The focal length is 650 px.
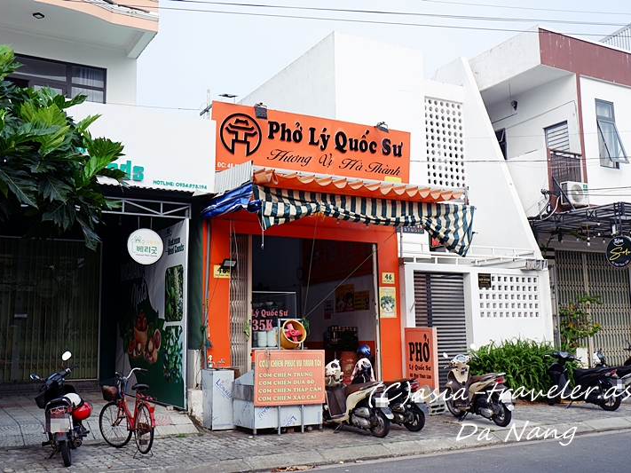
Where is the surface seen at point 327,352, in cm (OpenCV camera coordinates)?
(26, 258, 1450)

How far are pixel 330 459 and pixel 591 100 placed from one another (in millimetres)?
13938

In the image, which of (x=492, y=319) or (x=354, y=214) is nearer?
(x=354, y=214)

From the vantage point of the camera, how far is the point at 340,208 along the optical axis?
10.3m

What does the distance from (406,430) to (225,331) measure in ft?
10.9

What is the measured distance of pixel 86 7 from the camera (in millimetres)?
12024

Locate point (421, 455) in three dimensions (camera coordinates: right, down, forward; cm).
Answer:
(139, 289, 861)

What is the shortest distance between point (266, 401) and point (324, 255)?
562 centimetres

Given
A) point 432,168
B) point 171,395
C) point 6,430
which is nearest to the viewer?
point 6,430

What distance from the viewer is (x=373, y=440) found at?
29.8 feet

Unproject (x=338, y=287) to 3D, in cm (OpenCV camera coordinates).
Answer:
(50, 112, 1421)

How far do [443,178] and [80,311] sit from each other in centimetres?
934

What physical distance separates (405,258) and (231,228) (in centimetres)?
394

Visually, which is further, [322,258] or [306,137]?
[322,258]

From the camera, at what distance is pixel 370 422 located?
9369mm

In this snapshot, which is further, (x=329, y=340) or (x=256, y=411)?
(x=329, y=340)

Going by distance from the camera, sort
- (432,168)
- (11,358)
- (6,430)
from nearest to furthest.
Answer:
(6,430) < (11,358) < (432,168)

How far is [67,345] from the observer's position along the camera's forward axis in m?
13.3

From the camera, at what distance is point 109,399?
27.6 ft

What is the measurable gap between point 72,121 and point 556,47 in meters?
13.6

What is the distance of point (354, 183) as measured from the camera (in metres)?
10.2

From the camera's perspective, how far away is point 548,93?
18451 mm

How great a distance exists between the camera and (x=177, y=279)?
1077 centimetres
